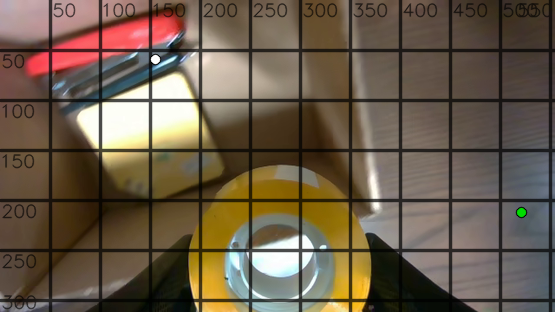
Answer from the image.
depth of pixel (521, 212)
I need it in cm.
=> 26.2
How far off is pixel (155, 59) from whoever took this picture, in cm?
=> 18.4
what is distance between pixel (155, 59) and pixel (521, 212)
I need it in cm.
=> 34.1
